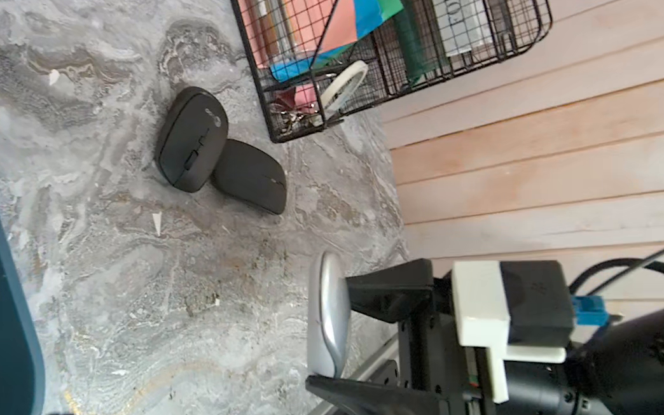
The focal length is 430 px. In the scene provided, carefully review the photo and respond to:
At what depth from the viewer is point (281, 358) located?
17.83 inches

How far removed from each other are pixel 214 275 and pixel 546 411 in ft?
0.822

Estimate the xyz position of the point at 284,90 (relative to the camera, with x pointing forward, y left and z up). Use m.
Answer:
(0.495, 0.059, 0.128)

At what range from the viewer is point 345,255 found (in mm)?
607

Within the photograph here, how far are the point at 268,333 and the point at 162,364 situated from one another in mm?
136

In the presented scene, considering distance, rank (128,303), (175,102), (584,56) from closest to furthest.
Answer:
(128,303)
(175,102)
(584,56)

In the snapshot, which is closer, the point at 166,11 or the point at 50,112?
the point at 50,112

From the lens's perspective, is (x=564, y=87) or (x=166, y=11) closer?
(x=166, y=11)

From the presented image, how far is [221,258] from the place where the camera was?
0.393m

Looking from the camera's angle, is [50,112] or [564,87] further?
[564,87]

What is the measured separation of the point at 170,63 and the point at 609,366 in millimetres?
369

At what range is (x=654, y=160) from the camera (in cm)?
70.5

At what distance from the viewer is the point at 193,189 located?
1.163ft

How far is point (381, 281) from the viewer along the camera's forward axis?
31.2cm

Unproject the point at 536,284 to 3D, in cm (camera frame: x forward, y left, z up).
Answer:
(23.1, -9.0, -3.3)

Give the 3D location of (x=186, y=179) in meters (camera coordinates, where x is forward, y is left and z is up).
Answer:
(0.345, 0.125, 0.022)

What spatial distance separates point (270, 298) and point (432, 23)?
14.81 inches

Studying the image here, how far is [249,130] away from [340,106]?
0.153 metres

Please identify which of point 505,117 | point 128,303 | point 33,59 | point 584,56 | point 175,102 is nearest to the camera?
point 33,59

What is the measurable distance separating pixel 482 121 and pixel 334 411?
49.5 centimetres

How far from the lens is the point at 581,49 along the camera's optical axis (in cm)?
71.4

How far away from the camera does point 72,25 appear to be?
0.282 m

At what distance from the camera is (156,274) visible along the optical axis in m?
0.327
